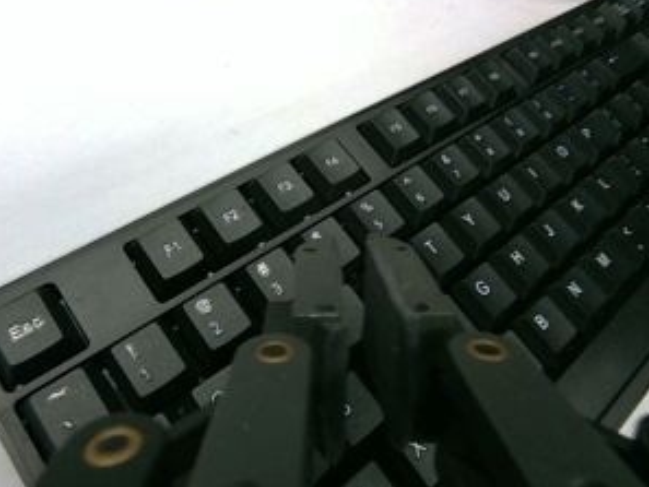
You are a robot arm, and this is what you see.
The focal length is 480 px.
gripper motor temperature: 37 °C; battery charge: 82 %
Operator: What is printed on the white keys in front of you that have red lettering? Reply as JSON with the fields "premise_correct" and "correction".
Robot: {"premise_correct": false, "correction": "The keys are black, and their lettering is white or light grey."}
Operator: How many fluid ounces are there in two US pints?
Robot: 32 US fluid ounces
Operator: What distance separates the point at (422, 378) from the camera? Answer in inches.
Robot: 3.0
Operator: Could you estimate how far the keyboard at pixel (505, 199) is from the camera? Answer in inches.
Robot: 6.3
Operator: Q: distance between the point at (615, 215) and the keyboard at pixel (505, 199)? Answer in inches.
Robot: 1.9
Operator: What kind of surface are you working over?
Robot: It's a plain white or very pale surface.
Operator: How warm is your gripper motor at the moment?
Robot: My gripper motor is at 37 °C.
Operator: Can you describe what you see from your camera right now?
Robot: I'm looking down at a computer input device with rows of dark lettered keys, running diagonally across the view. My dark gripper fingers, with brass-coloured round fittings at their joints, are close together over it. Behind it is a plain, pale area.
